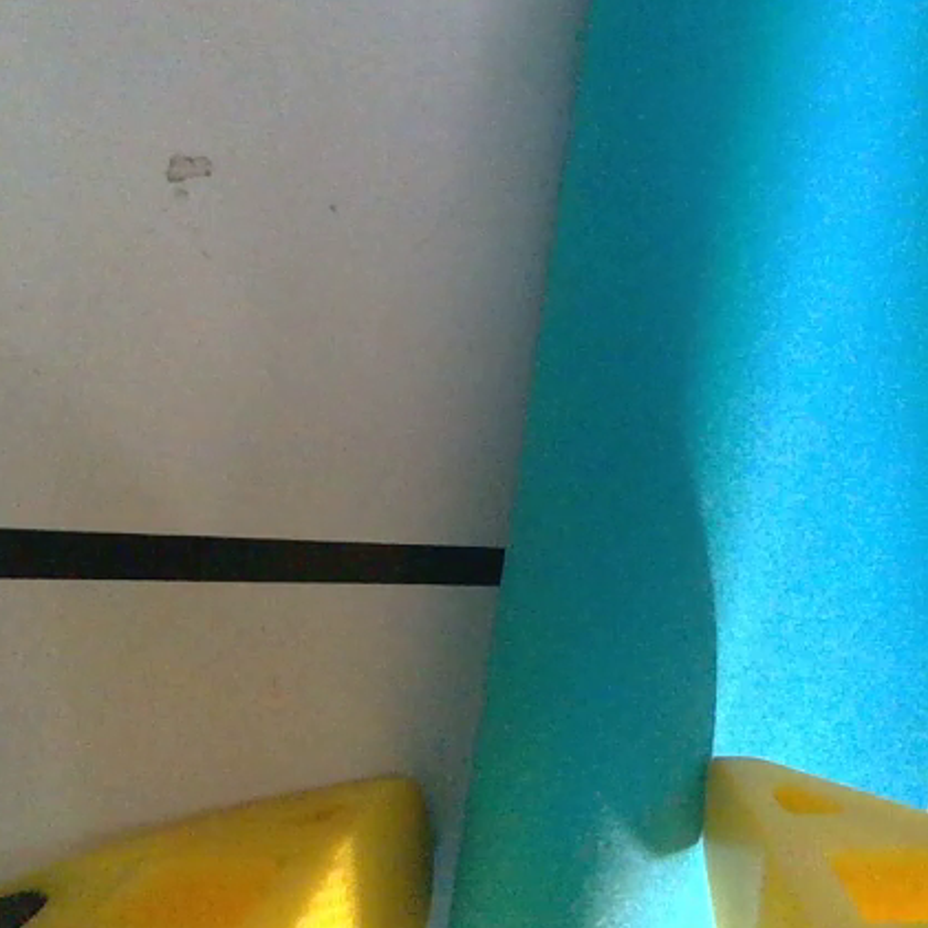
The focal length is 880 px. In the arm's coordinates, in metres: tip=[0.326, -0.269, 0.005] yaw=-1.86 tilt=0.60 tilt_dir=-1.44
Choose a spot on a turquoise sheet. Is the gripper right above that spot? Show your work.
Turquoise sheet: pixel (704, 556)
Spot straight below the gripper: (549, 796)
Error right in the image ≈ 0.013 m
Error up in the image ≈ 0.026 m
Image right, in the arm's axes = (cos(yaw), sin(yaw)) = (cos(-1.86), sin(-1.86)) = (-0.285, -0.958)
Image up, in the arm's axes = (-sin(yaw), cos(yaw)) = (0.958, -0.285)
Move = error right * image right + error up * image up = 0.013 * (-0.285, -0.958) + 0.026 * (0.958, -0.285) = (0.021, -0.020) m
Goal = tip + move = (0.326, -0.269) + (0.021, -0.020) = (0.347, -0.289) m
Length of the move = sqrt(0.021^2 + (-0.020)^2) = 0.029 m
Lined up (within 0.02 m)? 0.029 >= 0.02, so no
